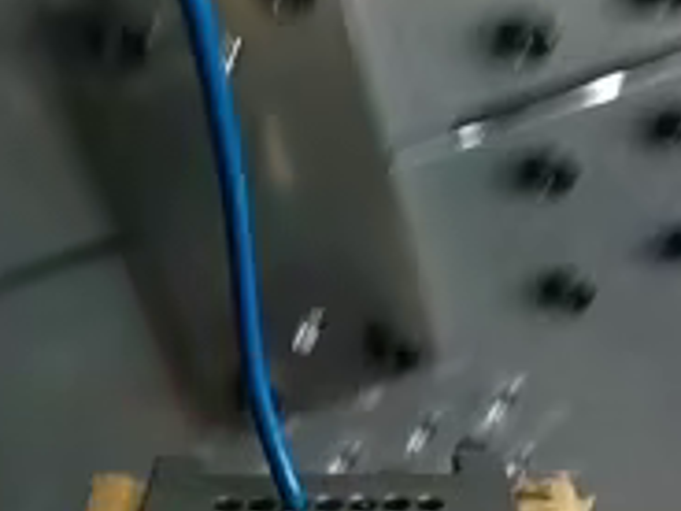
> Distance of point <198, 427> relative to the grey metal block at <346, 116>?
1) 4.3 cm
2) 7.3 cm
2
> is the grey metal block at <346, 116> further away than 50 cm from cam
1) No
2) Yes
1
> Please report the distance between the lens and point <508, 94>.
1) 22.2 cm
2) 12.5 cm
1
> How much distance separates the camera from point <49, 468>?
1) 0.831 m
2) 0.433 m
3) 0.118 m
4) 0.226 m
4
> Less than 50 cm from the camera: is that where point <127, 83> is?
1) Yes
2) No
1
